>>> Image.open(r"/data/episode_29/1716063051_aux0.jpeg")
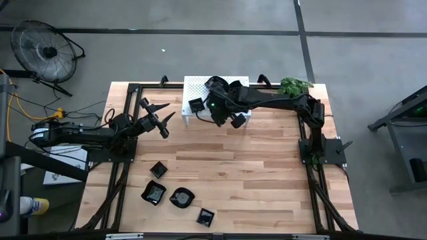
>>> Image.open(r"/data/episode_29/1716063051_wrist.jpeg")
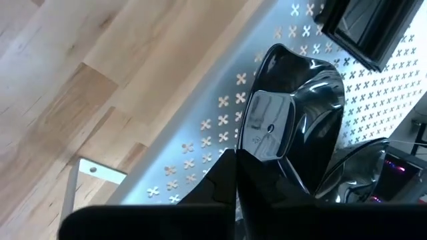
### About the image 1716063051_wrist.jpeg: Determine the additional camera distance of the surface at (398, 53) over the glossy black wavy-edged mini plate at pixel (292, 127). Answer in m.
~0.047 metres

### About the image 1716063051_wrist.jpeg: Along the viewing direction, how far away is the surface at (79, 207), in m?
~0.250 metres

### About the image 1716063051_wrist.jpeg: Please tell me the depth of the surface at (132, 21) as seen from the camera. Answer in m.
~0.202 metres

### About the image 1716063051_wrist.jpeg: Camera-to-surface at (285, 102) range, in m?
~0.127 metres

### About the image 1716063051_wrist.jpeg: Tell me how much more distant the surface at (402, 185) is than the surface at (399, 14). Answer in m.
~1.987 metres

